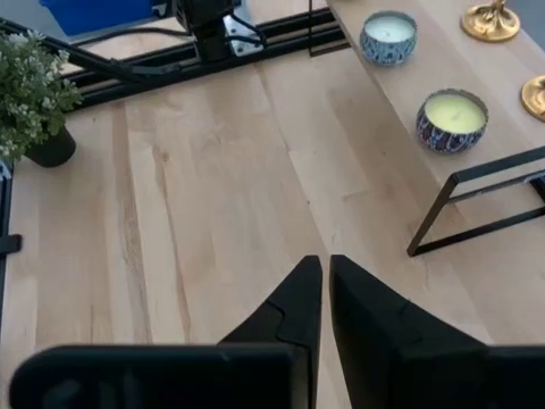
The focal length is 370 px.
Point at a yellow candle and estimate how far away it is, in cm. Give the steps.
Pixel: (453, 113)
Edges: (426, 114), (484, 114)
Size in pixels = 484 - 426 = 58 px
Physical size ≈ 5.5 cm
Distance from the camera = focal length * physical size / size in pixels = 370 * 5.5 / 58 = 35.1 cm
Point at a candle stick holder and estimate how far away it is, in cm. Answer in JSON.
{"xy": [488, 22], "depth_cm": 43.3}
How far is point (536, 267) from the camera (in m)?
0.449
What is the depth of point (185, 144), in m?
0.580
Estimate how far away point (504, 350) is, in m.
0.034
